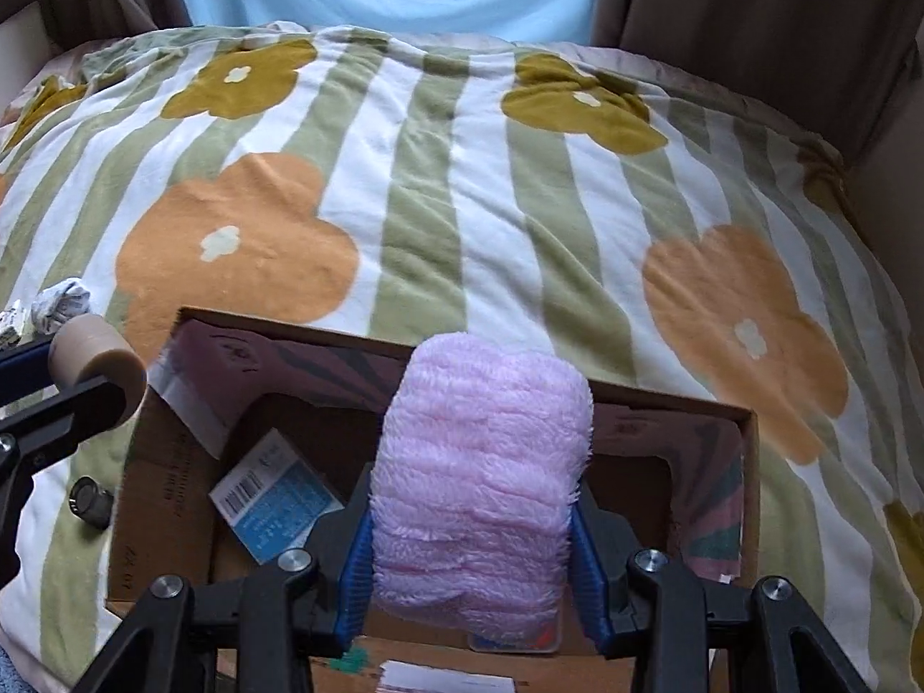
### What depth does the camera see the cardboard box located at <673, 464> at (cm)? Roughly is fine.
It's about 26 cm away.

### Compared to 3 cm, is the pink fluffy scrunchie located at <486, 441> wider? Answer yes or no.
yes

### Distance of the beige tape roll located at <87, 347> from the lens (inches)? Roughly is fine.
4 in, roughly.

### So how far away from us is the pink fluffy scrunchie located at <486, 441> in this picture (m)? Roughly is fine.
It's roughly 0.10 m from the lens.

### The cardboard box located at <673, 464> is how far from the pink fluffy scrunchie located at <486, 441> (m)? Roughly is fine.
My estimate is 0.21 m.

